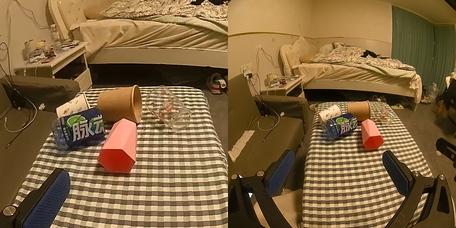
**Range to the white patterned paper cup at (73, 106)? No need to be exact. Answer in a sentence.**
It's roughly 0.45 m from the lens.

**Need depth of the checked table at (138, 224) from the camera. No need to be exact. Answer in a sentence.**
Its depth is about 0.25 m.

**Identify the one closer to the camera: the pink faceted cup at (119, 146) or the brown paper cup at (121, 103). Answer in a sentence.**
That would be the pink faceted cup.

